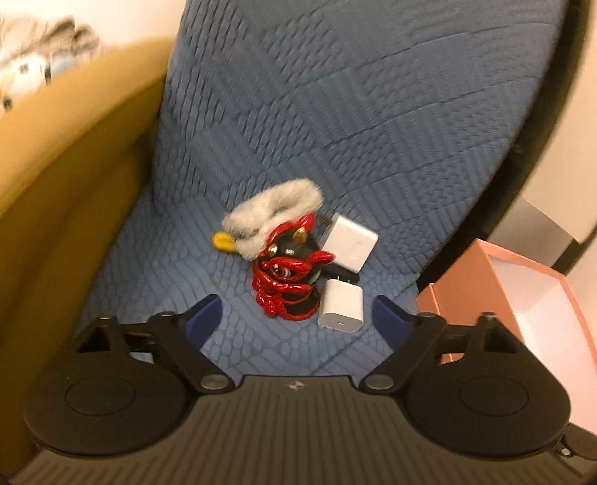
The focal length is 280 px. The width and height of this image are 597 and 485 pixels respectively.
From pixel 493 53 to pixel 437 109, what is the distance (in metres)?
0.093

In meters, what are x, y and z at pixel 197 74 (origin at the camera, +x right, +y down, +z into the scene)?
(-0.090, -0.142, 0.201)

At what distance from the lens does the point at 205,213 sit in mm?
282

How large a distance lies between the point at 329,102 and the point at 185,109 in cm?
12.9

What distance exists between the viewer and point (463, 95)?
210 mm

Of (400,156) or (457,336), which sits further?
(400,156)

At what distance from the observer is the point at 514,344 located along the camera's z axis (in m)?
0.070

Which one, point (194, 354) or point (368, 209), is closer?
point (194, 354)

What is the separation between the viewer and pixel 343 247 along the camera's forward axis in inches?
11.71

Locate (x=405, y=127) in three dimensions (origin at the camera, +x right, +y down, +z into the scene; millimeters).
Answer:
(100, -105, 238)

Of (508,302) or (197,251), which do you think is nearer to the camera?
(508,302)

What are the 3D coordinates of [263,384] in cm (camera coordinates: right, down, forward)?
(-0.9, 3.5, 6.0)

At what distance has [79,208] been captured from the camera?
0.521 ft

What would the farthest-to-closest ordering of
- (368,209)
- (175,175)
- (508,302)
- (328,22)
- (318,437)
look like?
(368,209) > (175,175) > (508,302) > (328,22) > (318,437)

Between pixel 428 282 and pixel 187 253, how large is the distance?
0.299 metres

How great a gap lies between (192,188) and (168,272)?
88 mm

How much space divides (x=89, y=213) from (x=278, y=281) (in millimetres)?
169

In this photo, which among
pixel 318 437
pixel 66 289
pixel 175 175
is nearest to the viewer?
pixel 318 437

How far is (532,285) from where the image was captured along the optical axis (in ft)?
1.094

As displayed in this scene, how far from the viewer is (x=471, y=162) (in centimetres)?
25.0

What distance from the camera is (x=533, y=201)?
0.256 meters

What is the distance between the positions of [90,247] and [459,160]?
0.359 meters

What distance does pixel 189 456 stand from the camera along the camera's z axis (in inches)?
1.43
